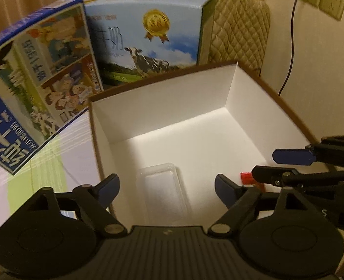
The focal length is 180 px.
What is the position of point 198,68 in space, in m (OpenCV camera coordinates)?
(0.040, -0.107, 0.259)

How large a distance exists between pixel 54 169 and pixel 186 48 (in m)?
0.314

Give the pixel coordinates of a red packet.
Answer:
(247, 177)

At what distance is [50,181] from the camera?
26.7cm

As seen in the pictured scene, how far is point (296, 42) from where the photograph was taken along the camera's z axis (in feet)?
1.552

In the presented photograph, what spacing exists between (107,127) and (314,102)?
2.304 feet

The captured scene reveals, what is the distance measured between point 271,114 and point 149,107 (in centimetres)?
19.2

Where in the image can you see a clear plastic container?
(162, 187)

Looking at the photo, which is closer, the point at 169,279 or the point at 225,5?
the point at 169,279

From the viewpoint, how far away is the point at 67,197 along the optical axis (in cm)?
8.2

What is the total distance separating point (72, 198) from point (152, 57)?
0.288 m

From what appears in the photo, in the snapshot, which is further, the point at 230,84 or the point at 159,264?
the point at 230,84

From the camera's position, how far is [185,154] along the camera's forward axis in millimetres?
307

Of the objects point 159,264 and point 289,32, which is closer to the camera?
point 159,264

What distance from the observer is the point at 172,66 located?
309 mm

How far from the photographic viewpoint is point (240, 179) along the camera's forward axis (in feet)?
0.924

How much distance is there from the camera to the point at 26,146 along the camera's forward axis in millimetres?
266

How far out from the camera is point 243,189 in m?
0.101

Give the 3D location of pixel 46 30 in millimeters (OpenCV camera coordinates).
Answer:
(-189, -163, 187)
